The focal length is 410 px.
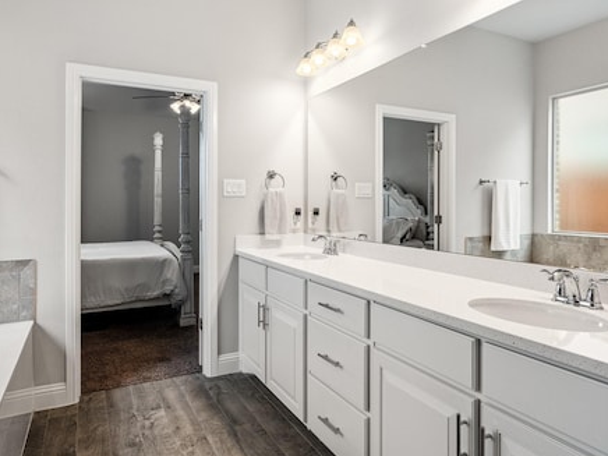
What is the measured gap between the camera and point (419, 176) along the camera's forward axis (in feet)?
6.99

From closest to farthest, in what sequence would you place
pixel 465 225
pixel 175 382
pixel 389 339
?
pixel 389 339 → pixel 465 225 → pixel 175 382

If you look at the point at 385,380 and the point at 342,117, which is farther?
the point at 342,117

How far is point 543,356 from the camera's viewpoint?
39.2 inches

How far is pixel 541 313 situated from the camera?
4.59 ft

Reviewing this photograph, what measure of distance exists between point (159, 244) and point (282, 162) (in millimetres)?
2588

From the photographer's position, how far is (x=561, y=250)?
4.88 feet

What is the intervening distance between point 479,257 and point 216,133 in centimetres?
178

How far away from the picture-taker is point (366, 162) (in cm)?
254

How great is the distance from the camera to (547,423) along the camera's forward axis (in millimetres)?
1000

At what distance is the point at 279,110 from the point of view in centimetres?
294

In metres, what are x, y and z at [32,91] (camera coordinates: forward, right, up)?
(2.21, -1.51, 0.76)

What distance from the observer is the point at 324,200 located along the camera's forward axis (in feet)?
9.40

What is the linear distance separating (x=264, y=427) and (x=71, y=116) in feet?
6.57

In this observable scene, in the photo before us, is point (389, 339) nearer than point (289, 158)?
Yes

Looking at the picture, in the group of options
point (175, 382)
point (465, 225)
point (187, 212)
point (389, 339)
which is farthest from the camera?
point (187, 212)

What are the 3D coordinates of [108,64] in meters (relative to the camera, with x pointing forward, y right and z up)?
(2.39, -1.17, 0.98)

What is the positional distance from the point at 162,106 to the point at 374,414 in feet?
17.7

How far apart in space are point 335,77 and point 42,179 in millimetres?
1887

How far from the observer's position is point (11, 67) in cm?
216

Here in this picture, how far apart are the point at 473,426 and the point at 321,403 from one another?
86 cm

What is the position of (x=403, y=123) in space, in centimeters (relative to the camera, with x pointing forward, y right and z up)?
(221, 53, 56)

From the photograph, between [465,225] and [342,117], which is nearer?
[465,225]
